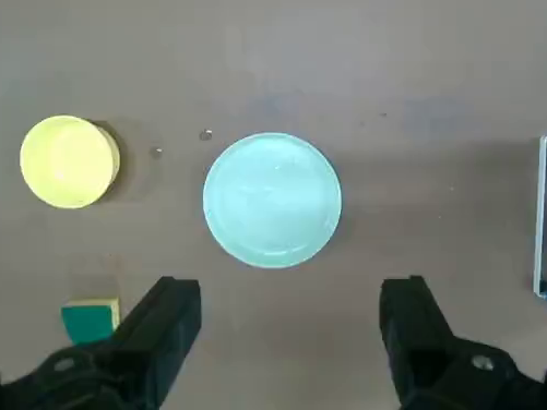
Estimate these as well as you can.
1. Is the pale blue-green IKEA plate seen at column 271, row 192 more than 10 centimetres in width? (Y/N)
Y
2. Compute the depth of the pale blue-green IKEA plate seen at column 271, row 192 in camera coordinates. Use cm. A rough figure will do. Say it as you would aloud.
fifty-eight centimetres
